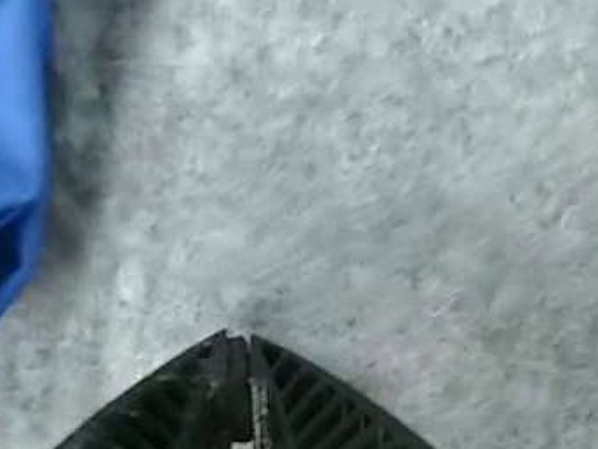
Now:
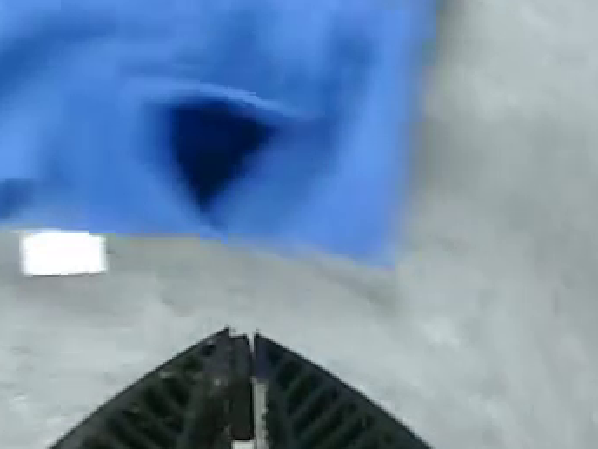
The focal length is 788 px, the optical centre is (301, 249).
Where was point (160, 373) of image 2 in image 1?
on the gripper
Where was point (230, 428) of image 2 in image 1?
on the gripper
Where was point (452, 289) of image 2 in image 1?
hidden
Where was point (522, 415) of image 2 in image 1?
out of view
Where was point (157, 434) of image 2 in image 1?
on the gripper
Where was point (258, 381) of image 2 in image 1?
on the gripper
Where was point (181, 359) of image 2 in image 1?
on the gripper
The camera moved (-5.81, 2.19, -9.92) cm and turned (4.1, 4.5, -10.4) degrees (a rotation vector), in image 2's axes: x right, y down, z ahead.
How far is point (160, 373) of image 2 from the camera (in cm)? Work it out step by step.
Match in image 1: it moves with the camera, so can't triangulate
Depth: about 11.8 cm
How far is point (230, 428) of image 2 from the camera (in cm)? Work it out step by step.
Match in image 1: it moves with the camera, so can't triangulate
Depth: about 12.2 cm
